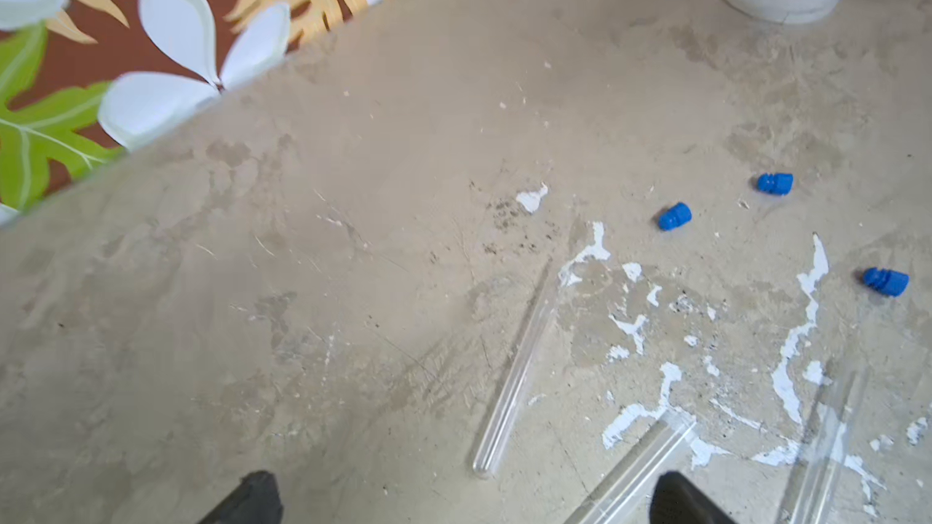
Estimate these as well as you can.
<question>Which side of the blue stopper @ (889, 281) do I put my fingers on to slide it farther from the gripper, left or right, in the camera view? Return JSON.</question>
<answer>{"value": "left"}</answer>
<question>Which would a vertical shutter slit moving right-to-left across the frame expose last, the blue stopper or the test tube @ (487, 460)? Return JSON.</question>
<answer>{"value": "the test tube"}</answer>
